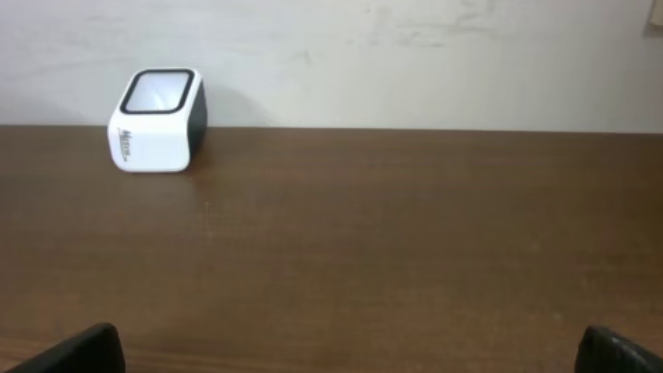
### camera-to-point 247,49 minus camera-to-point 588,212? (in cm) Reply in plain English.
In this image, point 247,49 is behind point 588,212 by roughly 16 cm.

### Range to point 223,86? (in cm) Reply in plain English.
From the lens, point 223,86 is about 62 cm away.

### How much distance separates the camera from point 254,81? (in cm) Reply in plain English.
Along the camera's viewing axis, point 254,81 is 61 cm out.

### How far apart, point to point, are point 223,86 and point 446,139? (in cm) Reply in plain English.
Measured in 3D, the distance from point 223,86 to point 446,139 is 31 cm.

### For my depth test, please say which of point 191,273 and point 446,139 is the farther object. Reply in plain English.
Of the pair point 191,273 and point 446,139, the one farther out is point 446,139.

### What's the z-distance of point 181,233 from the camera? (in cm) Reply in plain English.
Point 181,233 sits 43 cm from the camera.

